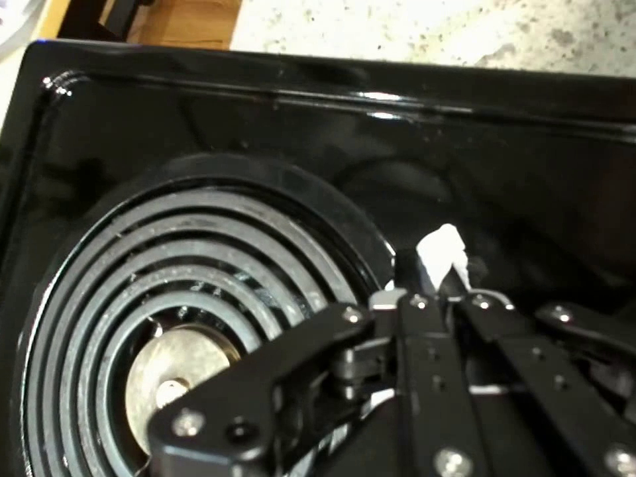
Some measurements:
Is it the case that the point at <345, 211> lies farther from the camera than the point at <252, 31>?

No.

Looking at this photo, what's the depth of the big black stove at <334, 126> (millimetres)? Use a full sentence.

The big black stove at <334, 126> is at a depth of 223 millimetres.

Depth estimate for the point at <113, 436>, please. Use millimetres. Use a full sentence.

In camera coordinates, the point at <113, 436> has a depth of 237 millimetres.

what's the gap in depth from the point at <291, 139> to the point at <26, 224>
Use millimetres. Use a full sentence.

Subtracting the depth of the point at <291, 139> from that of the point at <26, 224> gives 67 millimetres.

